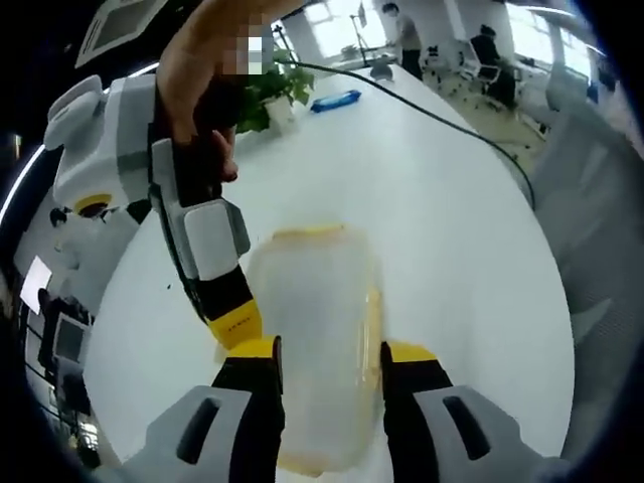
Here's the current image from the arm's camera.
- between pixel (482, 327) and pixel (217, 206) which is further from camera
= pixel (482, 327)
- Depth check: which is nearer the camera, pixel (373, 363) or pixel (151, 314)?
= pixel (373, 363)
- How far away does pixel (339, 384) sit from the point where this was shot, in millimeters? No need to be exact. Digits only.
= 154
